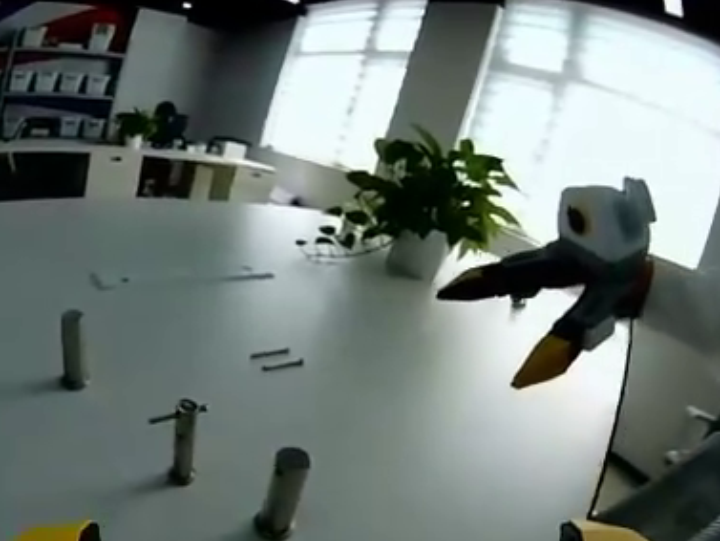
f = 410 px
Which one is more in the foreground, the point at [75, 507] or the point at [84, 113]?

That's the point at [75, 507].

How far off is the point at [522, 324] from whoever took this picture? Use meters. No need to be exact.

The camera is 0.9m from the point at [522, 324].

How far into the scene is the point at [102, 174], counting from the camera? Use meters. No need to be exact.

I'd say 2.4m.

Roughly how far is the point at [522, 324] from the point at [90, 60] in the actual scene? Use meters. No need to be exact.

5.5m or so.

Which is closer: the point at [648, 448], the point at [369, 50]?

The point at [648, 448] is nearer the lens.

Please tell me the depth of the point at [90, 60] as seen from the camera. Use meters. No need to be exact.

I'd estimate 3.8m.

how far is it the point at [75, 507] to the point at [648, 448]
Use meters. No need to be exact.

Looks like 2.7m.

